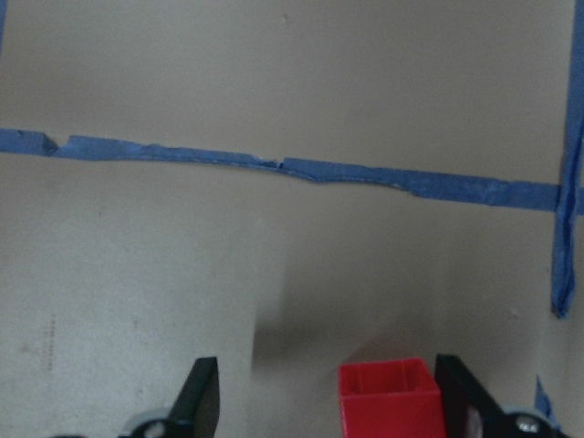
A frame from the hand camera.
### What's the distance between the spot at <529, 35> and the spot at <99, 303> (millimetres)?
Around 197 mm, point to point.

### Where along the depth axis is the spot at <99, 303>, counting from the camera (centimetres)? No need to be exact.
17 cm.

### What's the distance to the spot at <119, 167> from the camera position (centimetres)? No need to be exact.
Around 17 cm.

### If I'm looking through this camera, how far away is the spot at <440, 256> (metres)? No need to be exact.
It's roughly 0.16 m from the lens.

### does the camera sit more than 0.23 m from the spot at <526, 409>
No

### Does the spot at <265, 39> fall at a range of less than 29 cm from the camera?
Yes

